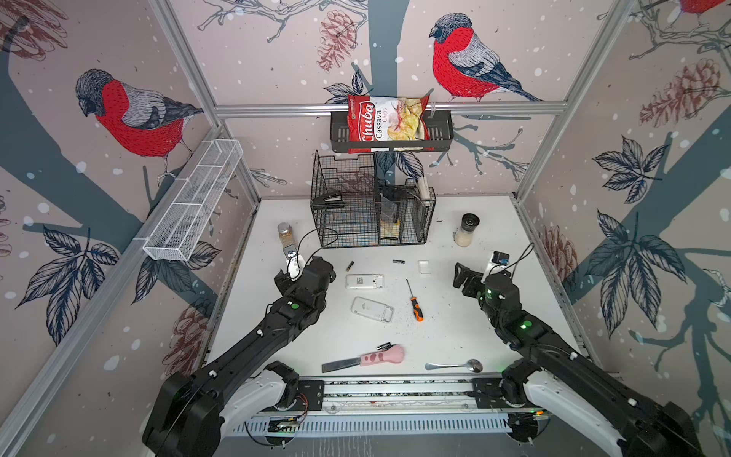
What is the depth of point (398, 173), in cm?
119.4
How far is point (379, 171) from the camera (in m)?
1.181
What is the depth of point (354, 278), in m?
0.957
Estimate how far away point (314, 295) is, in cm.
61.8
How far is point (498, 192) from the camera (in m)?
1.283
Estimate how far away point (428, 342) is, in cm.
84.2
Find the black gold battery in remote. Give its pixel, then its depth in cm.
(385, 346), 82.4 cm
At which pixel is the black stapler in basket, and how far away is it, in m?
(329, 201), 0.902 m
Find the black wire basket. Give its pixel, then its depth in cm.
(346, 205), 89.0 cm
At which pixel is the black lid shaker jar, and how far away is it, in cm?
(469, 222), 99.2 cm
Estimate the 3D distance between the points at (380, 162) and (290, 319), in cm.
76.5
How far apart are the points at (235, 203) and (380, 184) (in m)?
0.607
